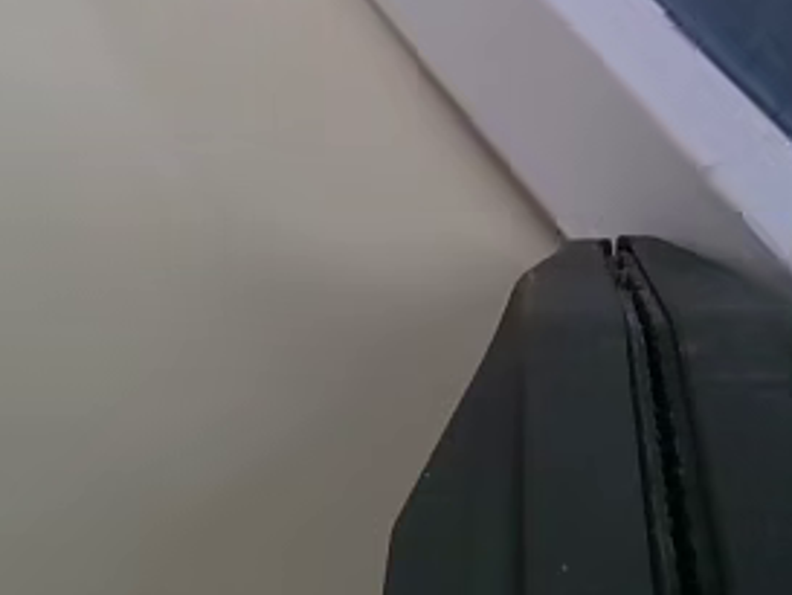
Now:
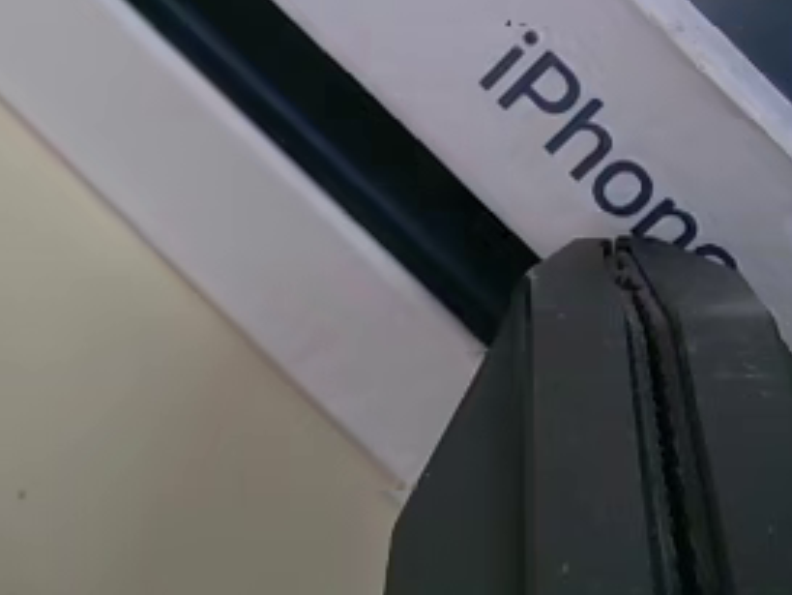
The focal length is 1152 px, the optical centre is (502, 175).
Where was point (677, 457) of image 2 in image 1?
on the gripper
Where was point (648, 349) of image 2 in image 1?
on the gripper
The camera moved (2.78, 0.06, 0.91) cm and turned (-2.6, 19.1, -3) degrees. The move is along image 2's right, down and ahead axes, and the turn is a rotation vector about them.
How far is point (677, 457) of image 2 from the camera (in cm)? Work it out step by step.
In image 1: it moves with the camera, so can't triangulate
Depth by eye ≈ 6.6 cm
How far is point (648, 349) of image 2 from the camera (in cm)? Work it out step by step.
In image 1: it moves with the camera, so can't triangulate
Depth by eye ≈ 7.5 cm
